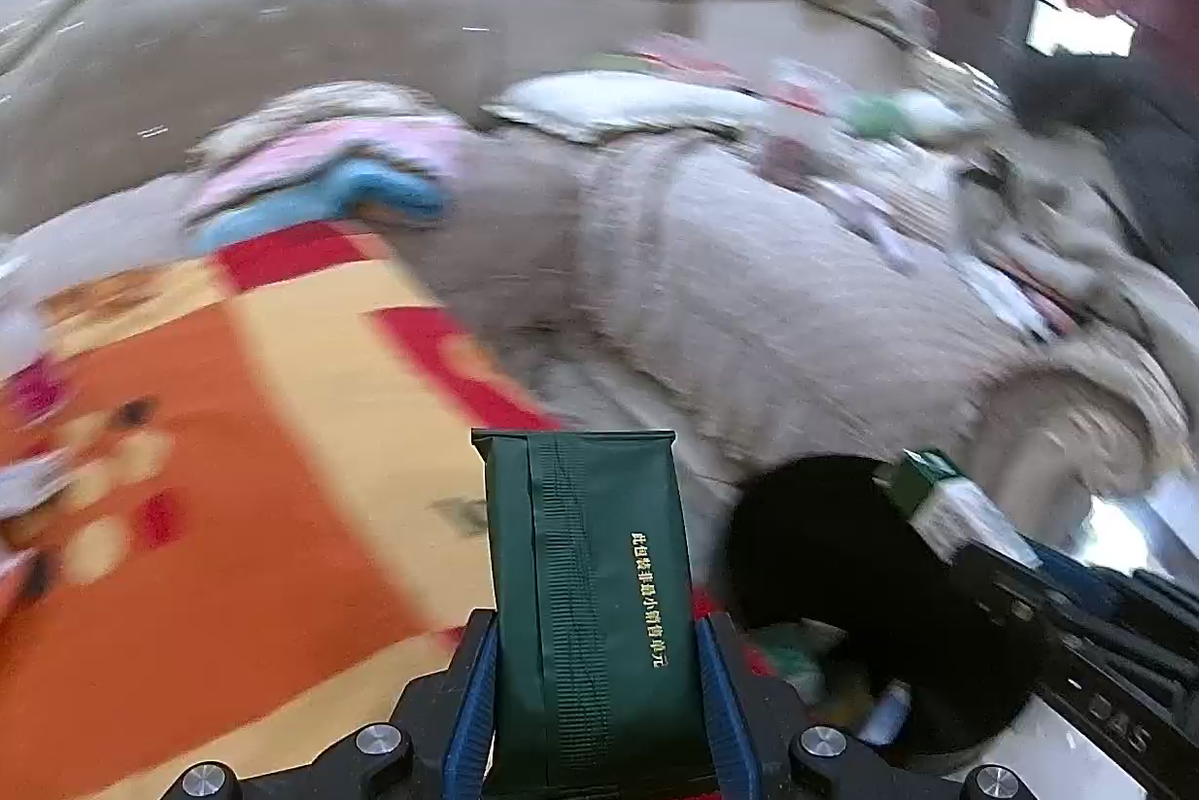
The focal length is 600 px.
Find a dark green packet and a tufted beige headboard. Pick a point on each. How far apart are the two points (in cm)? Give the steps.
Dark green packet: pixel (599, 722), depth ~ 10.8 cm
Tufted beige headboard: pixel (296, 28), depth ~ 98.3 cm
Offset across the image ~ 135.3 cm
Depth offset = 98.3 - 10.8 = 87.5 cm
Straight-line distance = sqrt(offset across the image**2 + depth offset**2) = sqrt(135.3**2 + 87.5**2) = 161.1 cm
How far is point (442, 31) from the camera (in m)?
1.22
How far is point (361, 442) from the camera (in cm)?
28.3
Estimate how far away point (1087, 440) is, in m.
0.50
